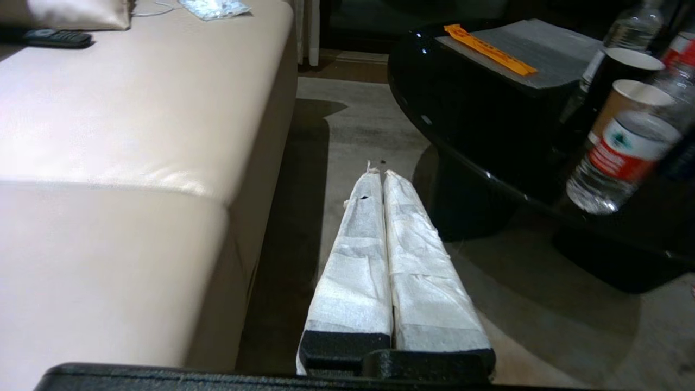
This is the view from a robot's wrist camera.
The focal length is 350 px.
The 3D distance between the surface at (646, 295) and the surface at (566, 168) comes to 659 mm.
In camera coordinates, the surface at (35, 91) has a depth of 590 mm.
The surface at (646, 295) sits 928 mm from the camera.
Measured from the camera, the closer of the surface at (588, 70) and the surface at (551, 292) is the surface at (588, 70).
